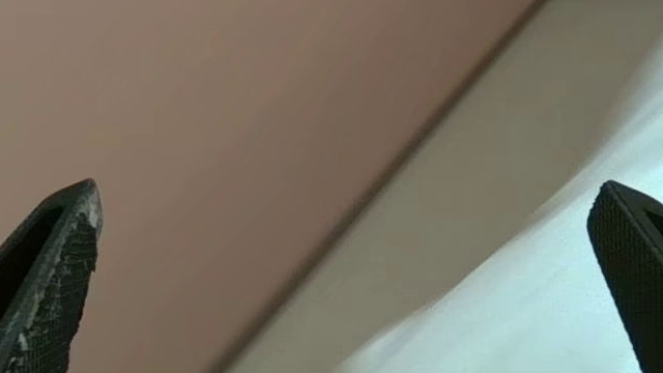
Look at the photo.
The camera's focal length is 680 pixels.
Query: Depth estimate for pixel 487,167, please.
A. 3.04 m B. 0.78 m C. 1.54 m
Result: C
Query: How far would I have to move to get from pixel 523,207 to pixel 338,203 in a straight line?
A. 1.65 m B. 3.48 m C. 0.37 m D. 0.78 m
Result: C
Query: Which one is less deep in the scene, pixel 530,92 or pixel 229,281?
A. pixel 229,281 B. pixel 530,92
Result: A
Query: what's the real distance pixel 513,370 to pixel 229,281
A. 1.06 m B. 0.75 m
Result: B
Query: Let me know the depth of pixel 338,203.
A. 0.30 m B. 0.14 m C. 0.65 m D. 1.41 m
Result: D
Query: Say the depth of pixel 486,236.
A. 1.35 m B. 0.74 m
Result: A
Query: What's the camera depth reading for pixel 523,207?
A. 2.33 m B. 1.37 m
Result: B
